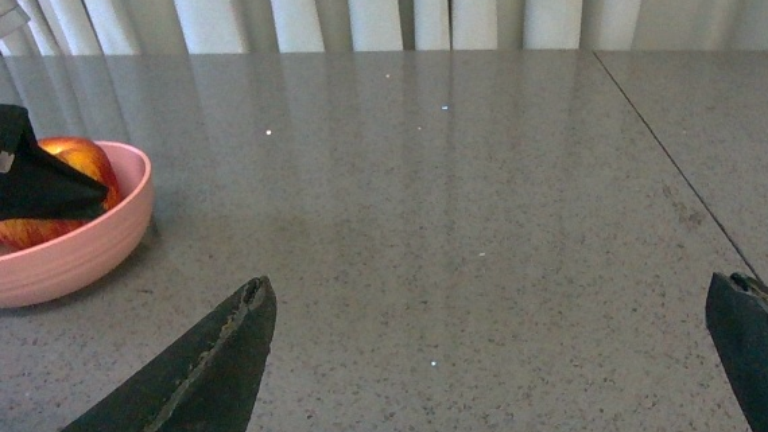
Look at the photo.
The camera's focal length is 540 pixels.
Between the bowl @ (81,234) and the apple @ (74,163), my fingertips are closest to the bowl.
